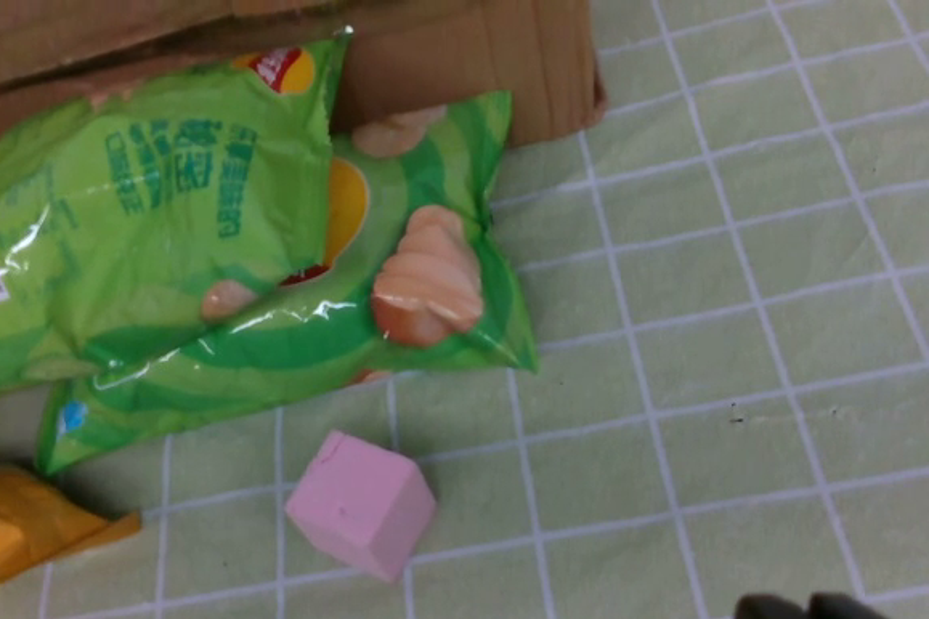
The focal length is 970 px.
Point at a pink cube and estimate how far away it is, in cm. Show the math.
Position in the image: (363, 504)
Opposite edges: (305, 474), (423, 533)
Size in the image = √((423 − 305)² + (533 − 474)²) = 132 px
Physical size ≈ 4.8 cm
Depth = focal length × physical size / size in the image = 970 × 4.8 / 132 = 35.3 cm
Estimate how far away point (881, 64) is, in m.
0.418
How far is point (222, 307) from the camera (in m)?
0.314
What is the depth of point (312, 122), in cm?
34.6
